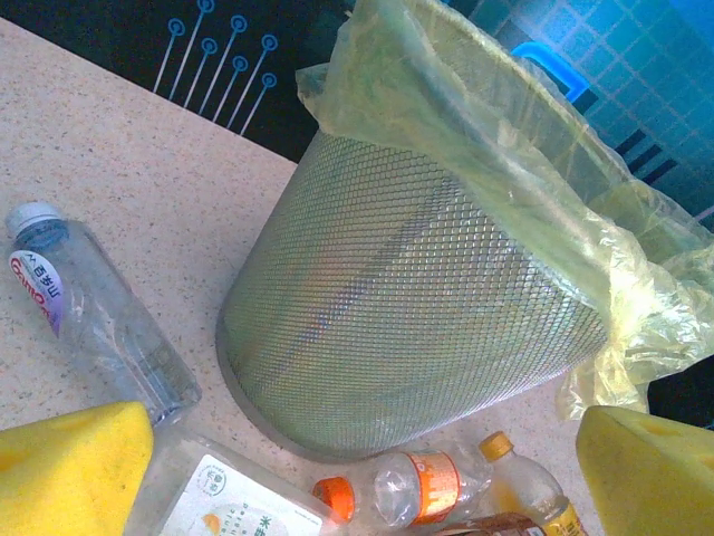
Q: From the camera's perspective, if the gripper moves sideways to knock the white cap seen at <26, 214> aside, is the gripper side farthest from the white cap seen at <26, 214> its left or right?
A: Right.
Q: To get the white cap seen at <26, 214> sliding away from the white label seen at <221, 503>, which side of it do I hit, right or left, camera view?
A: Right.
Q: Were the photo printed and hung upside down on a wall, which of the white label seen at <221, 503> or the white cap seen at <26, 214> would be seen nearer the ceiling?
A: The white label.
